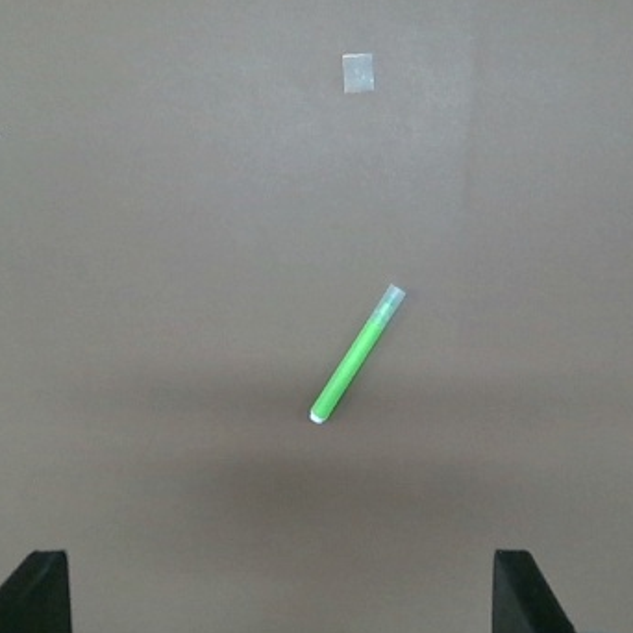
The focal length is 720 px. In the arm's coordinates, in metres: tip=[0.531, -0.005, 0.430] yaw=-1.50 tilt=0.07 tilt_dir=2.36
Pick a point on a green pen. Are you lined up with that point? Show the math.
Green pen: at (393, 297)
Spot straight below the gripper: (343, 299)
Gap right in the image ≈ 0.041 m
Gap up in the image ≈ 0.002 m
Image right, in the arm's axes = (cos(yaw), sin(yaw)) = (cos(-1.50), sin(-1.50)) = (0.071, -0.997)
Image up, in the arm's axes = (-sin(yaw), cos(yaw)) = (0.997, 0.071)
Move = gap right × image right + gap up × image up = 0.041 × (0.071, -0.997) + 0.002 × (0.997, 0.071) = (0.005, -0.041) m
Target = tip + move = (0.531, -0.005) + (0.005, -0.041) = (0.536, -0.046) m
Distance to move = √(0.005² + (-0.041)²) = 0.041 m
Lined up (within 0.02 m)? 0.041 ≥ 0.02, so no
